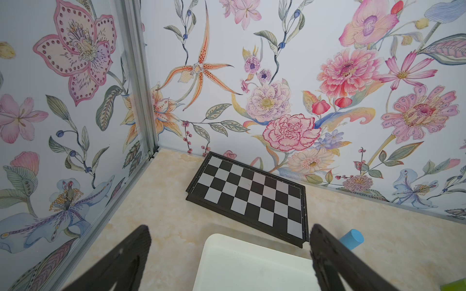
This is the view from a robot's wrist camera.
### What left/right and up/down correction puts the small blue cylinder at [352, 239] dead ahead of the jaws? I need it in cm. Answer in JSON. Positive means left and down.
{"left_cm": -28.7, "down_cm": 28.0}

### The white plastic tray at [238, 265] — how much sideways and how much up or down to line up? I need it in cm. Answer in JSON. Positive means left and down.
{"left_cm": -1.7, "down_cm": 28.8}

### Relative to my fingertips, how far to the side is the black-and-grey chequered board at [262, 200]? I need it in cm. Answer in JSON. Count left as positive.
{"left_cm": -8.5}

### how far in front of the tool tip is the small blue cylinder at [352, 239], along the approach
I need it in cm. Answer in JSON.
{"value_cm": 18.4}

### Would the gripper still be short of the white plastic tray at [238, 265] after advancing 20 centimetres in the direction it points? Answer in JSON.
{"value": false}

